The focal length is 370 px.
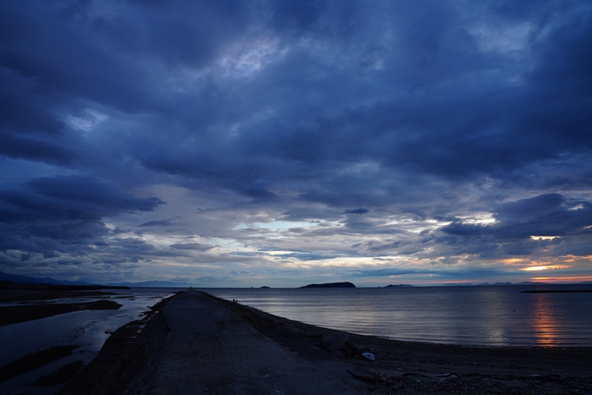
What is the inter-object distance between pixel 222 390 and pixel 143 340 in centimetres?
918

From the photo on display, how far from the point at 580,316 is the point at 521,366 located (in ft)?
128

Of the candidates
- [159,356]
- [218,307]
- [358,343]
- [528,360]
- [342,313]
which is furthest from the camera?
[342,313]

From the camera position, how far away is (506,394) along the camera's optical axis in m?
7.12

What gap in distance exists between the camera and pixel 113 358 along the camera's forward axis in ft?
47.5

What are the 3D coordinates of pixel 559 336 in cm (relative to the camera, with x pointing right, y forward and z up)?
(1793, 2506, -942)

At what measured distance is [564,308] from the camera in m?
57.2

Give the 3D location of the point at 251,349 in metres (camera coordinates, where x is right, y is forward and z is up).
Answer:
(-1.26, 10.35, -4.26)

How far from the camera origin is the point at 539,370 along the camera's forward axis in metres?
12.2

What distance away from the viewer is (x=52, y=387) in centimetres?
1092

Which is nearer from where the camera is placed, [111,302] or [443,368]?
[443,368]

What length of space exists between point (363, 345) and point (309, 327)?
11799 millimetres

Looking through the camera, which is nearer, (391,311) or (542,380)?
(542,380)

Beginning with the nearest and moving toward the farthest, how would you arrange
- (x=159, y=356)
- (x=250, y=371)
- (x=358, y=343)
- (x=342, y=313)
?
(x=250, y=371)
(x=159, y=356)
(x=358, y=343)
(x=342, y=313)

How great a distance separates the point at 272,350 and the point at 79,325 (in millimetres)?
20099

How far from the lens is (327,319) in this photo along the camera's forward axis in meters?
38.5

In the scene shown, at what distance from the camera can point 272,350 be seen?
10156mm

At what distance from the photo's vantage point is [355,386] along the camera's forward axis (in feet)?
23.8

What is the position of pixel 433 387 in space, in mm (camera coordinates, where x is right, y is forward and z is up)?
(2819, 7570, -3902)

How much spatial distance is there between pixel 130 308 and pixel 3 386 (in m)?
35.7

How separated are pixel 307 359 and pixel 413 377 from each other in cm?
273

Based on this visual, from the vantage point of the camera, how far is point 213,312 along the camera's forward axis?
21328mm

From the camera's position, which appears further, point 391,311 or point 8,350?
point 391,311
